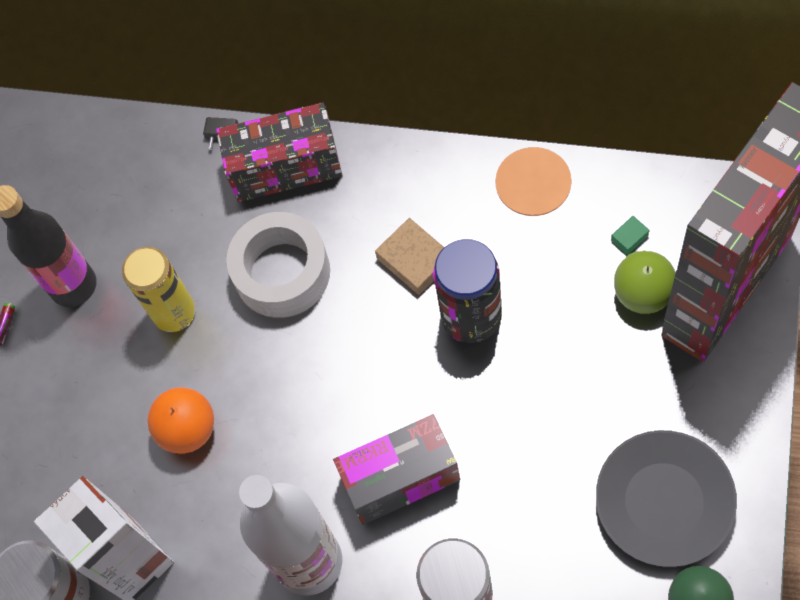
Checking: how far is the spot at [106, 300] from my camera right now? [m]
That's 1.62 m.
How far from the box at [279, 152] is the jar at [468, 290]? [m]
0.32 m or so.
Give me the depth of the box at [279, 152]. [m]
Estimated at 1.59 m.
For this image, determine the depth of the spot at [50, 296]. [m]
Maybe 1.60 m.
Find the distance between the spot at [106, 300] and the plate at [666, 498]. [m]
My estimate is 0.69 m.
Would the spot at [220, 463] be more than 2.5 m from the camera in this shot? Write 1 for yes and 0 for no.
0
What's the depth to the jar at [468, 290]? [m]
Roughly 1.43 m from the viewpoint.
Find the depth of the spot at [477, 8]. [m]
Around 1.65 m.
